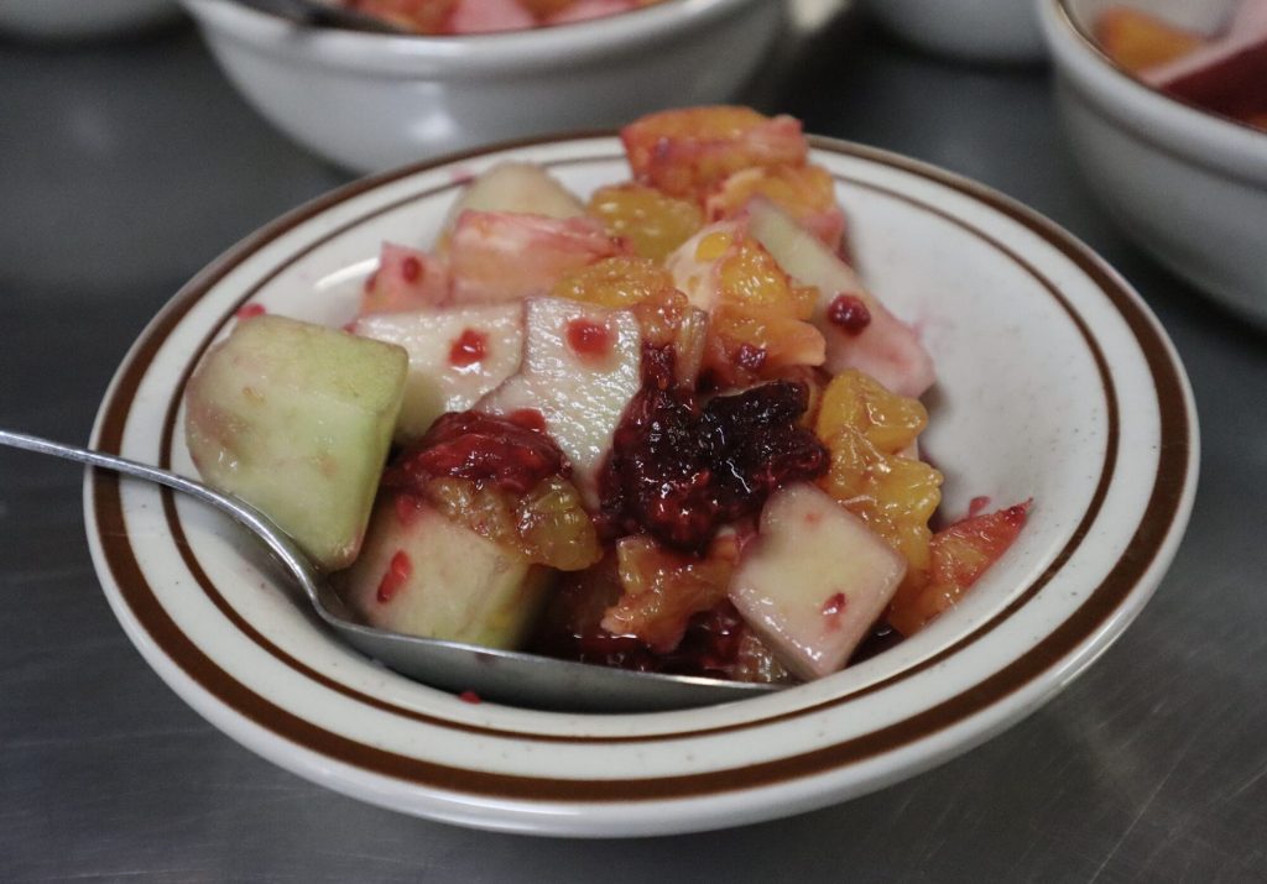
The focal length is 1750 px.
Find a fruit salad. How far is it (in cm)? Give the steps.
Location: (611, 423)
Endpoints: (187, 398), (1022, 506)
Size in pixels = √((1022 − 187)² + (506 − 398)²) = 842 px
True size ≈ 12.6 cm
Distance from the camera = focal length × true size ÷ size in pixels = 1750 × 12.6 ÷ 842 = 26.2 cm
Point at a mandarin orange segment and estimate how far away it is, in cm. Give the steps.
Location: (707, 147)
Endpoints: (627, 155), (803, 137)
Size in pixels = √((803 − 627)² + (155 − 137)²) = 177 px
True size ≈ 3.1 cm
Distance from the camera = focal length × true size ÷ size in pixels = 1750 × 3.1 ÷ 177 = 30.6 cm
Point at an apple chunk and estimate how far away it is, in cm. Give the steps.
Location: (297, 427)
Endpoints: (249, 320), (355, 556)
Size in pixels = √((355 − 249)² + (556 − 320)²) = 259 px
True size ≈ 3.8 cm
Distance from the camera = focal length × true size ÷ size in pixels = 1750 × 3.8 ÷ 259 = 25.7 cm
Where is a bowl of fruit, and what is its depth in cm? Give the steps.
Location: (647, 471)
Endpoints: (93, 502), (1195, 440)
Size in pixels = √((1195 − 93)² + (502 − 440)²) = 1104 px
True size ≈ 16.3 cm
Distance from the camera = focal length × true size ÷ size in pixels = 1750 × 16.3 ÷ 1104 = 25.8 cm
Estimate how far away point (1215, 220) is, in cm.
30.0
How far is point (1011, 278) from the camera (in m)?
0.29
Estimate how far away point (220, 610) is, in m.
0.24
